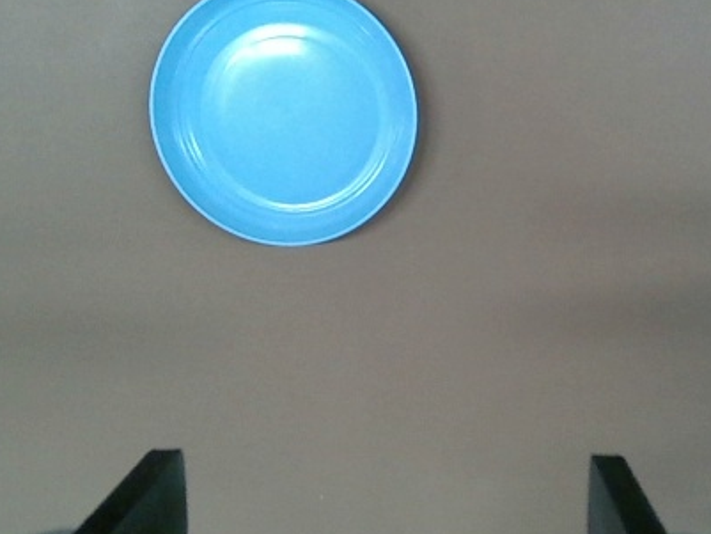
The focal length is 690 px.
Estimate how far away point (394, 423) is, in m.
0.589
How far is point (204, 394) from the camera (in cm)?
58.3
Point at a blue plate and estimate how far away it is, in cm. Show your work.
Pixel: (282, 89)
Edges: (151, 110), (415, 110)
Size in the image = 415 - 151 = 264 px
Real size ≈ 19.7 cm
Depth = focal length * real size / size in the image = 690 * 19.7 / 264 = 51.5 cm
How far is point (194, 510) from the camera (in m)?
0.609
